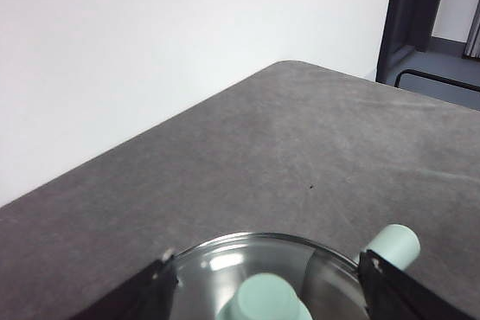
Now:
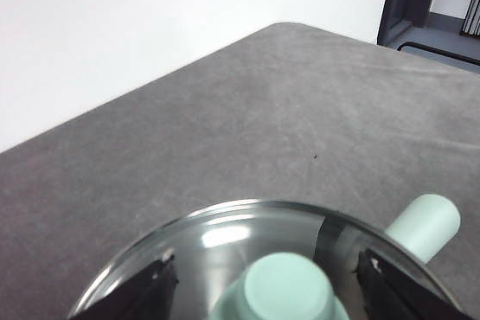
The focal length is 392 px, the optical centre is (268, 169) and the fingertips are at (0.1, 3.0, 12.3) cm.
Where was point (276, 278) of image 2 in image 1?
[260, 291]
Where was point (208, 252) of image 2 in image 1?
[215, 274]
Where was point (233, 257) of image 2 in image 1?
[235, 277]
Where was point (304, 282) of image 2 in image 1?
[278, 293]
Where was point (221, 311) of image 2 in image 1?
[222, 316]
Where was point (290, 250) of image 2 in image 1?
[272, 271]
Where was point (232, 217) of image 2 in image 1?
[234, 246]
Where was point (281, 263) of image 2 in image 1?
[264, 280]
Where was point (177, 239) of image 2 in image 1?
[191, 264]
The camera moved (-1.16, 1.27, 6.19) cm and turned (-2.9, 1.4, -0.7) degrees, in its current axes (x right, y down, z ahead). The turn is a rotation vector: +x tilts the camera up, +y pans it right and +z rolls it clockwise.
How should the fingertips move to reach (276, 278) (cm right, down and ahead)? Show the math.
Match in image 1: (260, 291)
Lens distortion: small
Corrected for the turn = (260, 291) rotated by (2.9, -1.4, 0.7) degrees = (249, 269)
Shift in x = 249 - 276 = -27 px
Pixels from centre = 249 - 268 = -19 px
Depth = (focal length * move right - pixels from centre * move ahead) / shift = (392 * (-1.16) - (-19) * 6.19) / (-27) = (-454.72 - (-117.61)) / (-27) = -337.11 / (-27) = 12.5 cm
Right of the camera = (x - centre x) * depth / focal length = (276 - 268) * 12.5 / 392 = 0.3 cm
Down from the camera = (y - centre y) * depth / focal length = (278 - 169) * 12.5 / 392 = 3.5 cm
Offset = (right, down, depth) - fingertips = (0.3, 3.5, 12.5) - (0.1, 3.0, 12.3) = (0.2, 0.5, 0.2) cm
Is that point where the fingertips would close? yes
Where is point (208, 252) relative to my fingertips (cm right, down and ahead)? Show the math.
Match in image 1: (215, 274)
Lens distortion: small
Corrected for the turn = (215, 274) rotated by (2.9, -1.4, 0.7) degrees = (205, 253)
Shift in x = 205 - 208 = -3 px, too small to triangulate
Depth by eye ~ 19.1 cm
Right of the camera = (x - centre x) * depth / focal length = (208 - 268) * 19.1 / 392 = -2.9 cm
Down from the camera = (y - centre y) * depth / focal length = (252 - 169) * 19.1 / 392 = 4.0 cm
Offset = (right, down, depth) - fingertips = (-2.9, 4.0, 19.1) - (0.1, 3.0, 12.3) = (-3.0, 1.0, 6.8) cm
Is that point where the fingertips would close? no
